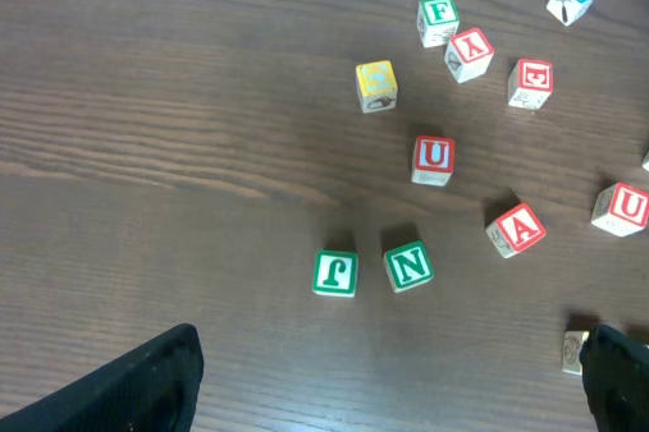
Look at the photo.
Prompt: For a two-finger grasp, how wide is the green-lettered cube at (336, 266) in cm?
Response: Something like 3.1 centimetres.

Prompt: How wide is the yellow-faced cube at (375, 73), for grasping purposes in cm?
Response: I'd say 3.3 centimetres.

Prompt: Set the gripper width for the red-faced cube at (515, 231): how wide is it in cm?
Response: I'd say 4.0 centimetres.

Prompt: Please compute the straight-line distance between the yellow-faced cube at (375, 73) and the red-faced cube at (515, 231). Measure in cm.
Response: Close to 17.3 centimetres.

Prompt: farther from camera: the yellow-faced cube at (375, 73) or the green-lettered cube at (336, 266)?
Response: Farther: the yellow-faced cube

